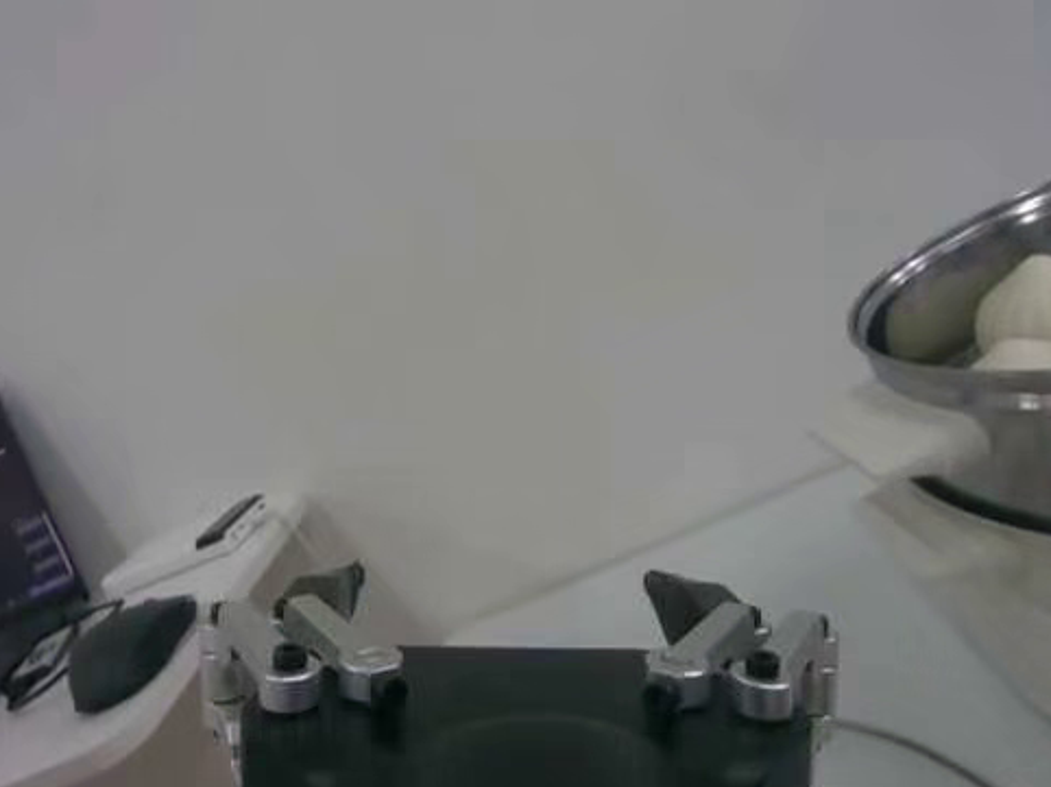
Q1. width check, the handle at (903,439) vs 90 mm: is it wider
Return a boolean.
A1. false

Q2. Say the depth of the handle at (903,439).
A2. ~0.313 m

